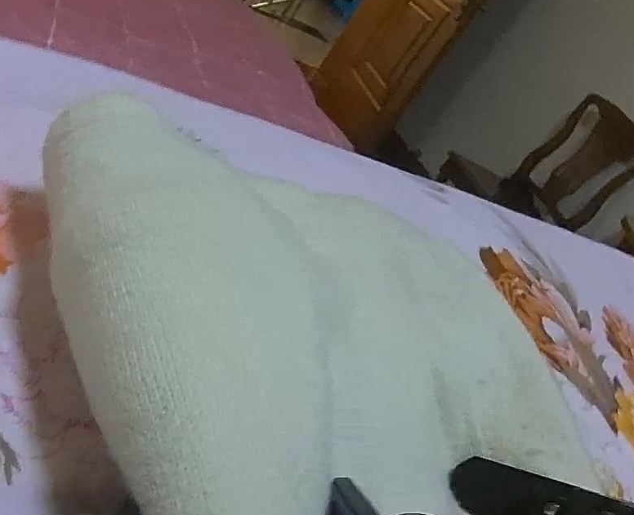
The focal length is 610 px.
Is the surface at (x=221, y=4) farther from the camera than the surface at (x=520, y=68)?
No.
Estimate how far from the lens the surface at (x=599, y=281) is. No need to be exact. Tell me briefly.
Approximately 0.6m.
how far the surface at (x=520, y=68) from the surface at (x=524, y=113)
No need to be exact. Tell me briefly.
Close to 0.2m.
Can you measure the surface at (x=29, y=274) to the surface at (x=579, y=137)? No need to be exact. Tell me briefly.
About 2.6m, straight-line.
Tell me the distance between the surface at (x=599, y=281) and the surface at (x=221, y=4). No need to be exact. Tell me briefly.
Somewhere around 1.5m.
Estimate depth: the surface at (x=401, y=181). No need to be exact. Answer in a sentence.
It's about 0.4m away.
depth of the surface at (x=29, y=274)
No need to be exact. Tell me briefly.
0.2m or so.
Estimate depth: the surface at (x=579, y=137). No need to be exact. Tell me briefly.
Roughly 2.4m from the viewpoint.
